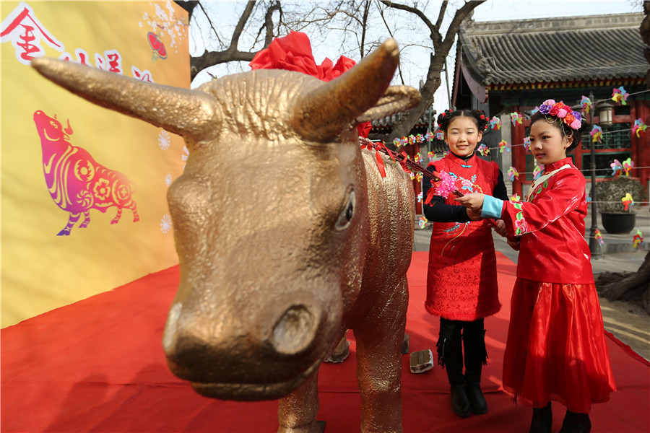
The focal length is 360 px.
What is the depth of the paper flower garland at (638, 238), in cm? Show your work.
Endpoints: (638, 229), (639, 248)
Actual size ≈ 19.4 cm
Size in pixels = √((639 - 638)² + (248 - 229)²) = 19 px
Distance = focal length × actual size / size in pixels = 360 × 19.4 / 19 = 367.6 cm
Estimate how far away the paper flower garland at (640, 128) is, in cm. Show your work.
Endpoints: (641, 118), (632, 134)
Actual size ≈ 17.9 cm
Size in pixels = √((641 - 632)² + (134 - 118)²) = 18 px
Distance = focal length × actual size / size in pixels = 360 × 17.9 / 18 = 358.0 cm
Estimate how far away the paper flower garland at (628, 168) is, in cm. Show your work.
Endpoints: (627, 158), (629, 176)
Actual size ≈ 17.0 cm
Size in pixels = √((629 - 627)² + (176 - 158)²) = 18 px
Distance = focal length × actual size / size in pixels = 360 × 17.0 / 18 = 340.0 cm
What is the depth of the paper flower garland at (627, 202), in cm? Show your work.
Endpoints: (625, 193), (631, 212)
Actual size ≈ 17.9 cm
Size in pixels = √((631 - 625)² + (212 - 193)²) = 20 px
Distance = focal length × actual size / size in pixels = 360 × 17.9 / 20 = 322.2 cm
